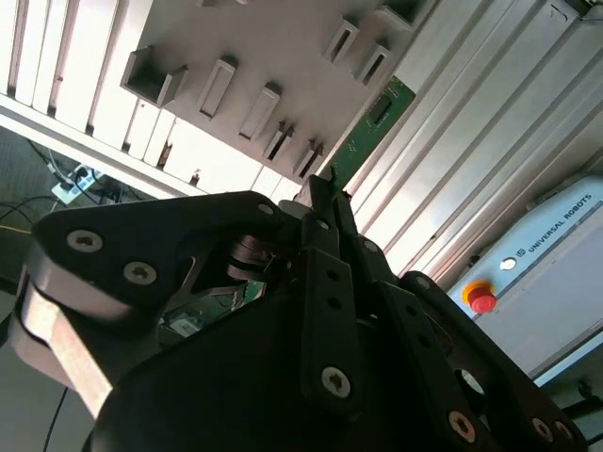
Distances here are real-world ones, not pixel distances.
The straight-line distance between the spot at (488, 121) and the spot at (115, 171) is 0.398 meters.
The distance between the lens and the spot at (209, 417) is 0.058 meters.
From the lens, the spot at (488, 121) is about 0.371 meters away.
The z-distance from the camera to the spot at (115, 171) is 0.411 meters.
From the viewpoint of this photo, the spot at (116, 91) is 0.369 meters away.
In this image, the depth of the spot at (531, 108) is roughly 0.363 meters.
